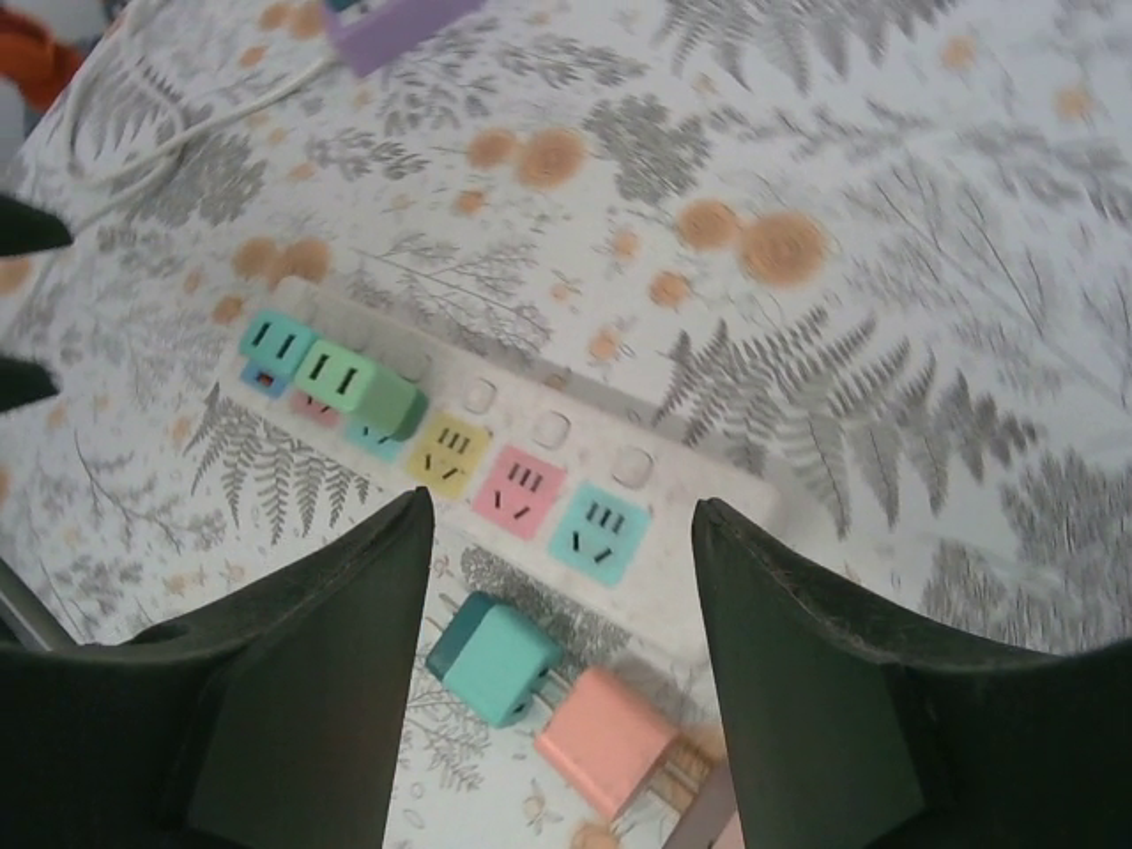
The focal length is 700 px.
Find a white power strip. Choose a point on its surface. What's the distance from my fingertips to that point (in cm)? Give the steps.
Where the fingertips would meet: pixel (561, 511), depth ~ 14.9 cm
White power strip: pixel (579, 496), depth ~ 29.7 cm
Ahead = object depth - fingertip depth = 29.7 - 14.9 = 14.8 cm
Right of the fingertips ~ 0.6 cm
Down from the fingertips ~ 1.3 cm
Total distance = sqrt(ahead**2 + right**2 + down**2) = sqrt(14.8**2 + 0.6**2 + 1.3**2) = 14.9 cm
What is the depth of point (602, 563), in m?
0.285
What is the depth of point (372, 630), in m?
0.105
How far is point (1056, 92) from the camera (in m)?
0.317
